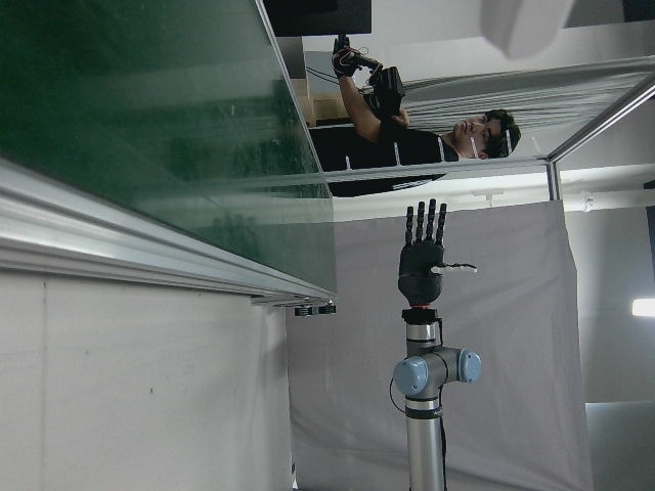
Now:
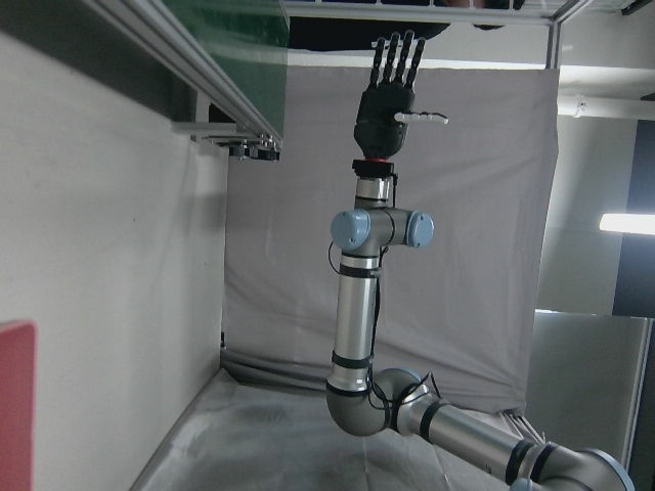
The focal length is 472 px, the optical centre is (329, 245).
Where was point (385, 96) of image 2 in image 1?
[420, 253]
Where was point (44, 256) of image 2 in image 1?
[190, 445]
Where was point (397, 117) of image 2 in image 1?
[433, 270]
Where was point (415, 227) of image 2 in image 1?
[465, 365]
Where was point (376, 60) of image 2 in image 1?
[408, 225]
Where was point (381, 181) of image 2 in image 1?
[427, 325]
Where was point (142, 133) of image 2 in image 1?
[236, 318]
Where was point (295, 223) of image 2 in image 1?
[349, 359]
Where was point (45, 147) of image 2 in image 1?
[189, 359]
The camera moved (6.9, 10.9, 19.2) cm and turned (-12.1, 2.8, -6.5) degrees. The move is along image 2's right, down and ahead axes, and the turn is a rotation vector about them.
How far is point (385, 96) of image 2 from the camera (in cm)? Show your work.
Same point in image 1: (420, 253)
Lens distortion: small
With the camera's turn undone = (420, 253) rotated by (12.1, -2.8, 6.5) degrees = (402, 162)
Disparity in y = 162 − 96 = 66 px
Pixels from centre = 162 − 245 = -83 px
Depth = (focal length × move down − pixels from centre × move ahead) ÷ disparity = (472 × 10.9 − (-83) × 19.2) ÷ 66 = (5144.8 − (-1593.6)) ÷ 66 = 6738.4 ÷ 66 = 102.1 cm
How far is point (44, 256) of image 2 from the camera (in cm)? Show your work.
Same point in image 1: (190, 445)
Lens distortion: small
With the camera's turn undone = (190, 445) rotated by (12.1, -2.8, 6.5) degrees = (158, 321)
Disparity in x = 158 − 44 = 114 px
Pixels from centre = 158 − 329 = -171 px
Depth = (focal length × move right − pixels from centre × move ahead) ÷ disparity = (472 × 6.9 − (-171) × 19.2) ÷ 114 = (3256.8 − (-3283.2)) ÷ 114 = 6540 ÷ 114 = 57.4 cm
